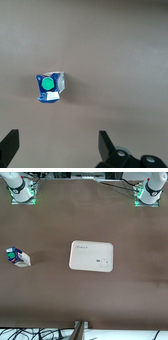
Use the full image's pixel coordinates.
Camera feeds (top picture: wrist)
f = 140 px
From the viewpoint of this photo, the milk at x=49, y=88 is 0.360 meters away.
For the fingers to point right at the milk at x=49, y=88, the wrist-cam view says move up.
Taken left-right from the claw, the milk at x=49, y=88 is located 0.040 meters left.
